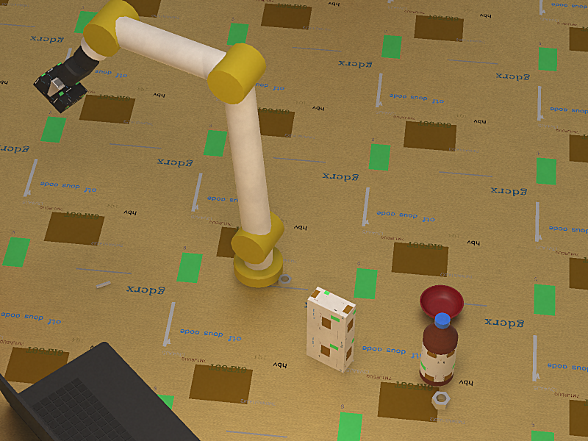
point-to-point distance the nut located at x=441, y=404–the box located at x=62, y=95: 1.01 meters
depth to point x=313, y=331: 3.28 meters
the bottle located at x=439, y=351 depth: 3.22 meters
